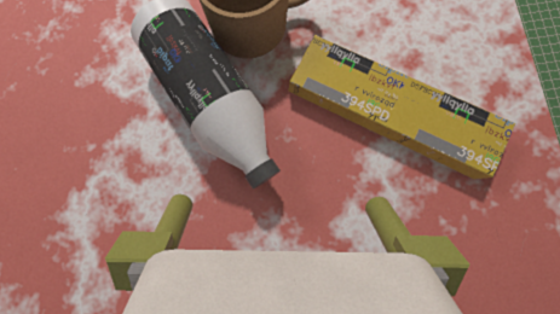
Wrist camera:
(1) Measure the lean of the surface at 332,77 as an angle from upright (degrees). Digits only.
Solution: 90
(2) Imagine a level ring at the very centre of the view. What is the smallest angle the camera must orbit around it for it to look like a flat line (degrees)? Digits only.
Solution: 81
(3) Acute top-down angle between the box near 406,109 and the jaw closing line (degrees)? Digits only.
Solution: 27
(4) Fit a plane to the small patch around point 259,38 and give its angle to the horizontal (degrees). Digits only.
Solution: 89
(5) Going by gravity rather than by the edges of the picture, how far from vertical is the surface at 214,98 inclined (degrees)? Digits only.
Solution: 88
